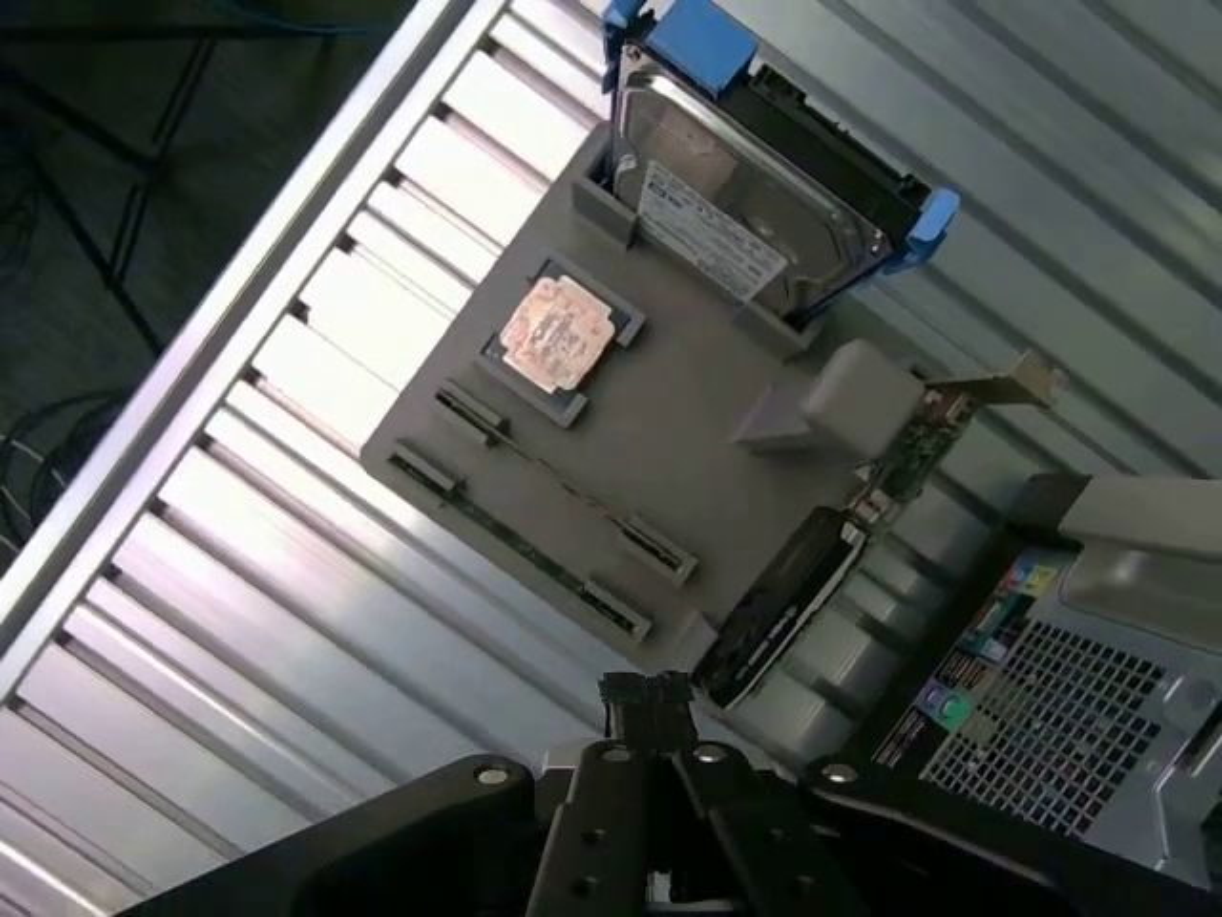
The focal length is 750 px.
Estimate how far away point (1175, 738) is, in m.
0.229
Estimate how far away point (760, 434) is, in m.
0.324
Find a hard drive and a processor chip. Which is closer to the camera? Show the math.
Hard drive: pixel (736, 176), depth ~ 23.5 cm
Processor chip: pixel (558, 333), depth ~ 34.8 cm
Compare the depths: 23.5 < 34.8
Closer: hard drive
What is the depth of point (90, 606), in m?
0.370
